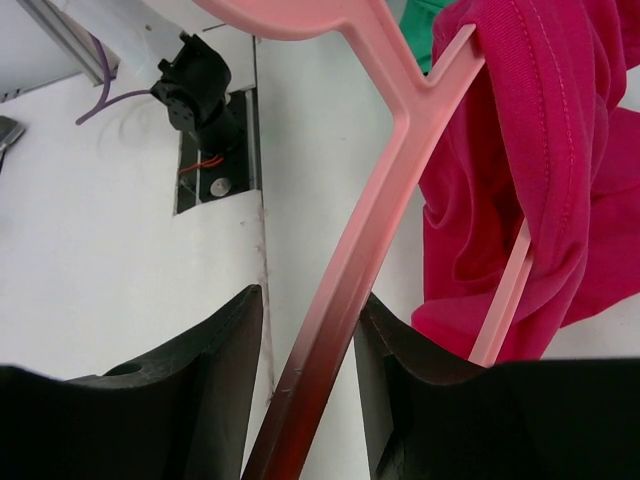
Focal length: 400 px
In terms of distance from the camera, does pixel [115, 308] exceed pixel [327, 460]? Return JSON.
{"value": true}

Which object has the greater depth, pixel [122, 156] or pixel [529, 166]? Return JSON.
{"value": "pixel [122, 156]"}

Given pixel [178, 458] and pixel [416, 301], return the one closer to the camera. Return JSON.
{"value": "pixel [178, 458]"}

How far back from the lens is pixel [241, 95], in cm? Return JSON.
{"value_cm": 61.7}

